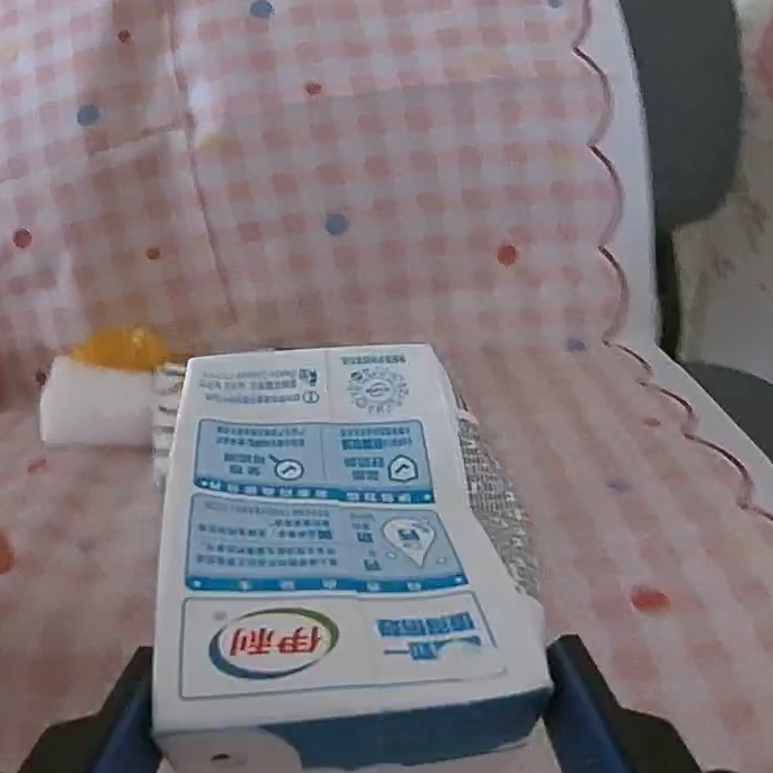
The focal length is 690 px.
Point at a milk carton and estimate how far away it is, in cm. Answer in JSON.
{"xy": [346, 634], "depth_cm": 11.0}
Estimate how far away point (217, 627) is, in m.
0.11
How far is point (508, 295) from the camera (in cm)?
45.8
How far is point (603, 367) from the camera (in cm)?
43.3
